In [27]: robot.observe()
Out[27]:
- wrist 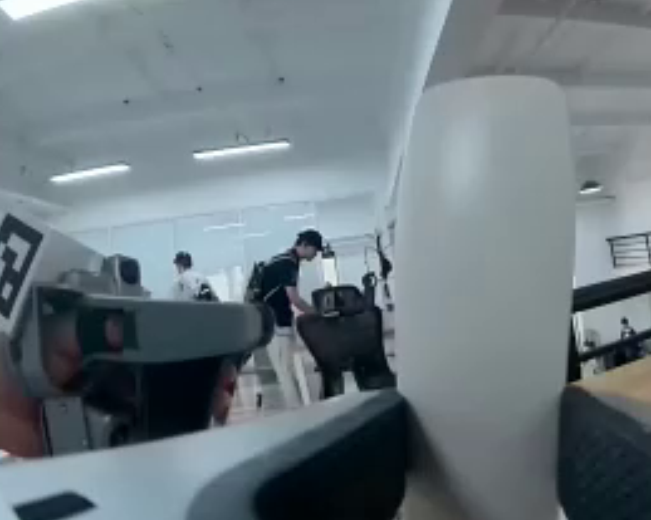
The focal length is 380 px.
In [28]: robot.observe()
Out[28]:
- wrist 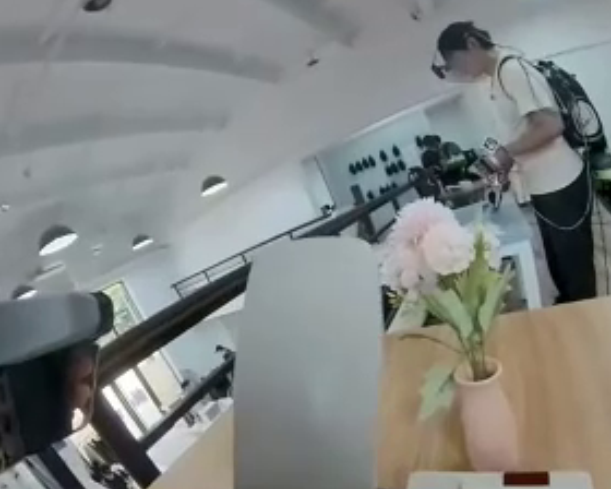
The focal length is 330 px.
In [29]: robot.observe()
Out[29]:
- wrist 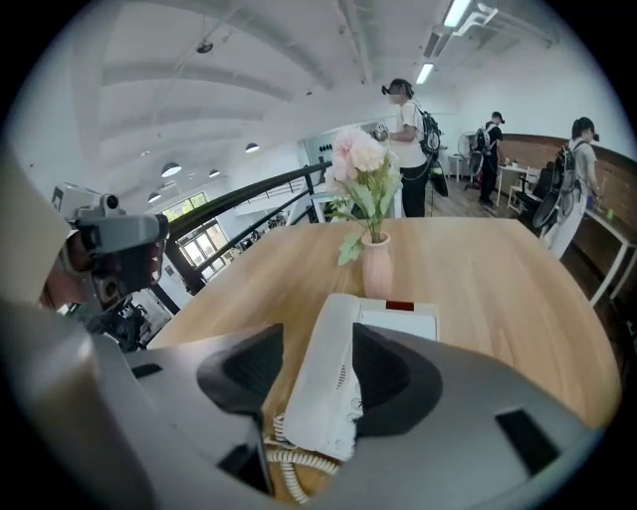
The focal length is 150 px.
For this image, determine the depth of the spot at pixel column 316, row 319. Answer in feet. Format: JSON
{"value_ft": 1}
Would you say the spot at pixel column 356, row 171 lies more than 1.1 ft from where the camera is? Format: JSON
{"value": false}
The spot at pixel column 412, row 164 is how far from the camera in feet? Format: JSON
{"value_ft": 4}
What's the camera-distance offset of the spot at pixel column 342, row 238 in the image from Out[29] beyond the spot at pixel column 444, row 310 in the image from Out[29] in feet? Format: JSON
{"value_ft": 1}
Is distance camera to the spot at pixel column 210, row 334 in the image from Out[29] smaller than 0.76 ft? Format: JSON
{"value": false}
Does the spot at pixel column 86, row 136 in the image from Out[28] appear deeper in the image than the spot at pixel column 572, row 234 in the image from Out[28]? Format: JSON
{"value": true}
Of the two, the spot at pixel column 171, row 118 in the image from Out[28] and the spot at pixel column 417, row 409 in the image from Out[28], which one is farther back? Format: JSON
{"value": "spot at pixel column 171, row 118 in the image from Out[28]"}
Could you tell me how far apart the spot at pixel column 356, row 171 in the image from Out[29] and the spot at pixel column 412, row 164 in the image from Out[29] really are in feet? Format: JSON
{"value_ft": 5}
